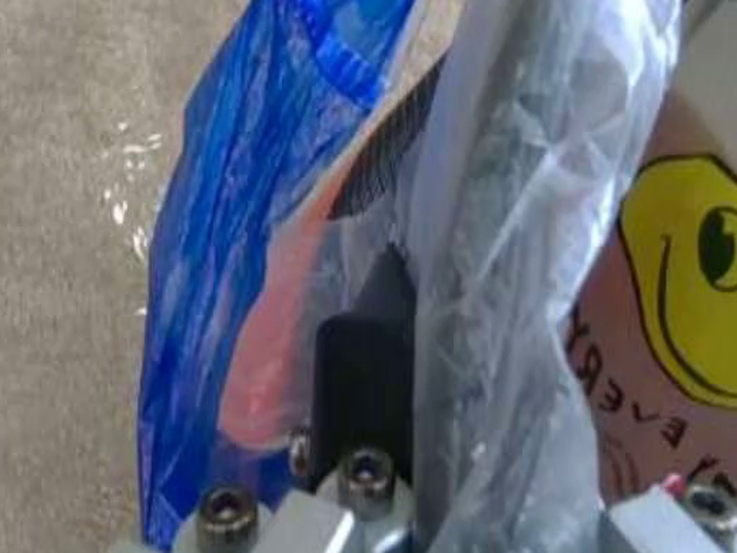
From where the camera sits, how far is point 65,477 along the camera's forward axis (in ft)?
1.28

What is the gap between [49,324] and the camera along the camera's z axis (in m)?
0.41

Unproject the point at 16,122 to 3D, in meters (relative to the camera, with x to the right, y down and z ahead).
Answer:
(-0.228, -0.075, 0.446)

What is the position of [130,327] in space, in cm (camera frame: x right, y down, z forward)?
(-14.8, 2.4, 43.0)

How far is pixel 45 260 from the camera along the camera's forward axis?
424 mm

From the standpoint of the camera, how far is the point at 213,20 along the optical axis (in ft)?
1.74

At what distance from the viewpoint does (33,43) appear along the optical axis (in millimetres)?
470

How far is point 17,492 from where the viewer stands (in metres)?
0.38

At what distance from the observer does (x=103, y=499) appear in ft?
1.29

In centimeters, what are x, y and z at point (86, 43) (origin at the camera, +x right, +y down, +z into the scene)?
(-19.7, -12.2, 48.5)

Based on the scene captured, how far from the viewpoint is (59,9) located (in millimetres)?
486

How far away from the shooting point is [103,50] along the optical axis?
0.49 metres
